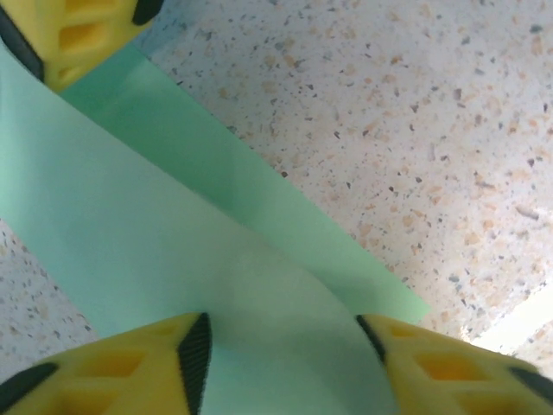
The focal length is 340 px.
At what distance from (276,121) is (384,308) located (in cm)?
7.2

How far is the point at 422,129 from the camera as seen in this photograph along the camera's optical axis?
104 millimetres

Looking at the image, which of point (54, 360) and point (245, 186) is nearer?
point (54, 360)

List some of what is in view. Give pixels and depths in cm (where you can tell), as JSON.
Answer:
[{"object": "table", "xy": [415, 130], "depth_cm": 10.5}, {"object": "sheet", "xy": [173, 259]}]

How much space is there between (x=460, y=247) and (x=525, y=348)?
0.111ft

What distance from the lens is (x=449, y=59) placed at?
0.334 feet

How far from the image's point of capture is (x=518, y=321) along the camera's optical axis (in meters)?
0.098

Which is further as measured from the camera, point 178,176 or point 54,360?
point 178,176

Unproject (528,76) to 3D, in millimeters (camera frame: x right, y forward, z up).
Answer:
(73, 96, 38)

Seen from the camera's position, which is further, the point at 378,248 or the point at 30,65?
the point at 378,248

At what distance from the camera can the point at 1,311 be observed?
155 millimetres

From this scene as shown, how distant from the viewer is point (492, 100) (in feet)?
0.324

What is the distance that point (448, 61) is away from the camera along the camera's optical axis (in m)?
0.102

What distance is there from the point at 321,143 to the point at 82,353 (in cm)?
8.7

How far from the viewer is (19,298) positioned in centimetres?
15.1

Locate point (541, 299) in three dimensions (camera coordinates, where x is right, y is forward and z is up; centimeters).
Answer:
(7.7, 9.6, -2.7)

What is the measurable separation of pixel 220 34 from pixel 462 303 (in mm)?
122

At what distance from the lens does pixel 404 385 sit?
62 millimetres
